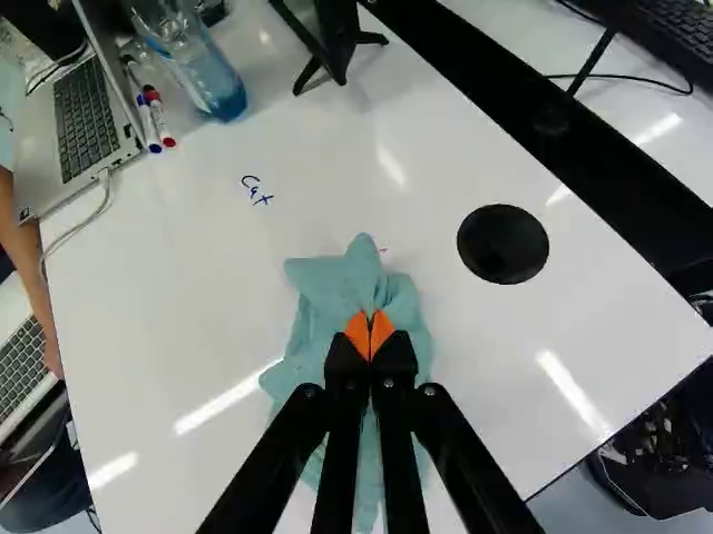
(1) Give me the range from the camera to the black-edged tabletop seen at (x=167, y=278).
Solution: roughly 31.6 cm
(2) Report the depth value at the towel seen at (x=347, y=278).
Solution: roughly 21.6 cm
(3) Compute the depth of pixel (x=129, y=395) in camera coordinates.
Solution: roughly 27.8 cm
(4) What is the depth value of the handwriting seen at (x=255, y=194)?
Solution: roughly 33.6 cm
